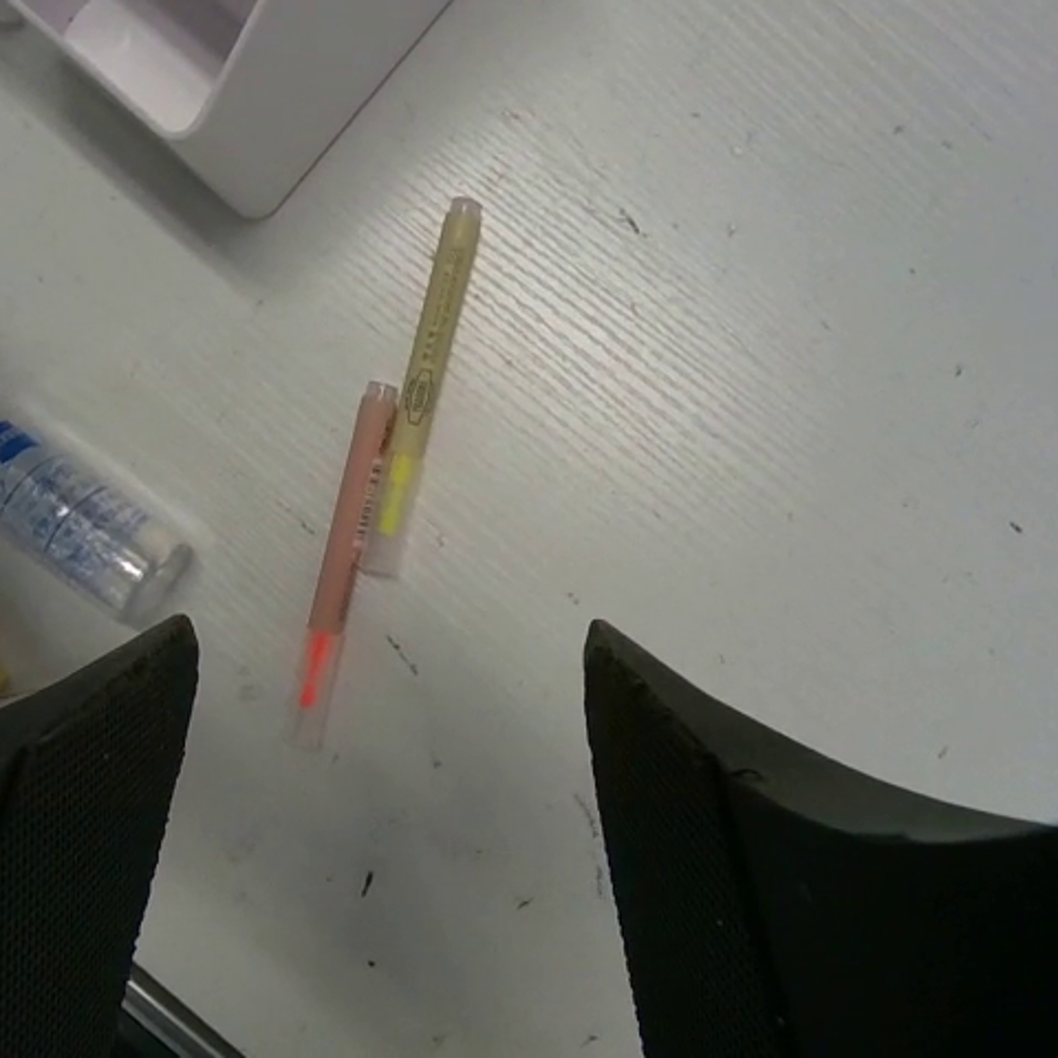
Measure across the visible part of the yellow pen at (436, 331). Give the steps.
True size ≈ 12.0 cm
Opposite edges: (377, 575), (468, 200)
Size in the image = √((468 - 377)² + (575 - 200)²) = 386 px
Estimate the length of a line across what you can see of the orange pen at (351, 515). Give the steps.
True size ≈ 12.1 cm
Opposite edges: (301, 743), (380, 384)
Size in the image = √((380 - 301)² + (743 - 384)²) = 368 px
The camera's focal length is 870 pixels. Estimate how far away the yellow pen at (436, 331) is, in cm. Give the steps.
Depth = focal length × true size / size in the image = 870 × 12.0 / 386 = 27.0 cm
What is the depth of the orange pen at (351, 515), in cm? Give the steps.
Depth = focal length × true size / size in the image = 870 × 12.1 / 368 = 28.6 cm
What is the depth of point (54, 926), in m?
0.093
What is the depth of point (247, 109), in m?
0.216
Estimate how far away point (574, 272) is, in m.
0.271
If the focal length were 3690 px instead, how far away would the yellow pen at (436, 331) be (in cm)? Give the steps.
Depth = focal length × true size / size in the image = 3690 × 12.0 / 386 = 114.7 cm
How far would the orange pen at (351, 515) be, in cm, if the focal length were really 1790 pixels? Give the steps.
Depth = focal length × true size / size in the image = 1790 × 12.1 / 368 = 58.9 cm
